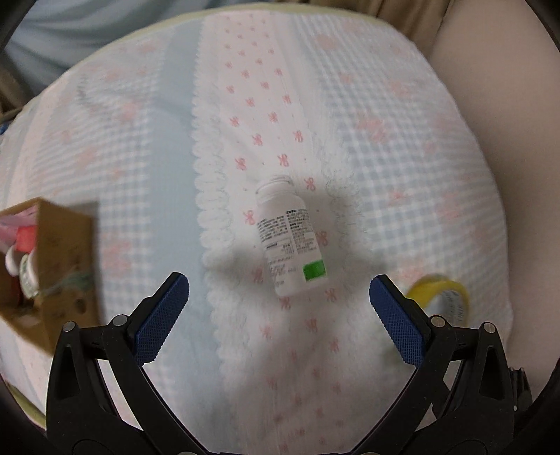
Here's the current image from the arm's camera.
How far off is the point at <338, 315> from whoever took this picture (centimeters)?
About 17.9 centimeters

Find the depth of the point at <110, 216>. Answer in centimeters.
About 18.9 centimeters

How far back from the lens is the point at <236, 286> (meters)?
About 0.182 meters

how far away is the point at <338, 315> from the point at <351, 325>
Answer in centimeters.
About 1.8 centimeters

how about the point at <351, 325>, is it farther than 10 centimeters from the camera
Yep

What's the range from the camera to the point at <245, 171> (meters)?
About 0.211 meters

